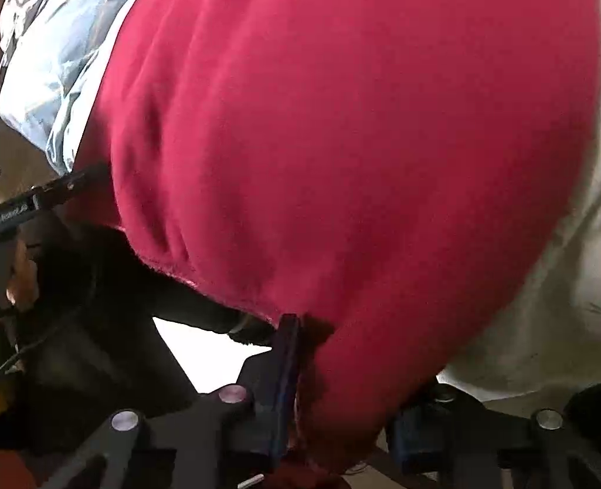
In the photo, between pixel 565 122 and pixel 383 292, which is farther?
pixel 383 292

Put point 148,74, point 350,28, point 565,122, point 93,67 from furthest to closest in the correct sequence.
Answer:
point 93,67 > point 148,74 > point 350,28 > point 565,122

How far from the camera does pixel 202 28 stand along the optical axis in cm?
12.4

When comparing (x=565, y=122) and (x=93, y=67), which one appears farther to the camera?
(x=93, y=67)

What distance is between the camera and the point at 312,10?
8.8 centimetres

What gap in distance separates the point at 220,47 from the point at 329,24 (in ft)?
0.17

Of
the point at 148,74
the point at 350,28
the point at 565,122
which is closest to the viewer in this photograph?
the point at 565,122

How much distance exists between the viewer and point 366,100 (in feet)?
0.27

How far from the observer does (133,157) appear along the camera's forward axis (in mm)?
172

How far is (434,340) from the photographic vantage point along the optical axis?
3.07 inches

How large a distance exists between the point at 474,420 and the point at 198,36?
0.519 ft

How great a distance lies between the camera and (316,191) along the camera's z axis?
0.10 metres

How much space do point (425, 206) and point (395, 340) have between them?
0.03 meters

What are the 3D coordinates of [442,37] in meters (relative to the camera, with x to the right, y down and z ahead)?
(0.031, -0.047, 0.068)

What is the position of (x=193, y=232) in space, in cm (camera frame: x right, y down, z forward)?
(-4.2, -0.4, 13.7)

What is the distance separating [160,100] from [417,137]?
0.13 metres

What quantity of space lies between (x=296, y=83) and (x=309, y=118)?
0.01 metres

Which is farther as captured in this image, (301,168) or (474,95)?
(301,168)

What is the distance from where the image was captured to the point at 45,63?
379 millimetres

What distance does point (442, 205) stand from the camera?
0.07 m

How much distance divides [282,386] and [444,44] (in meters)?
0.09

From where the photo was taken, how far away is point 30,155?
2.016 ft

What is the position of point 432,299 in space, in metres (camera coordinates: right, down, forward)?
(0.029, 0.013, 0.077)
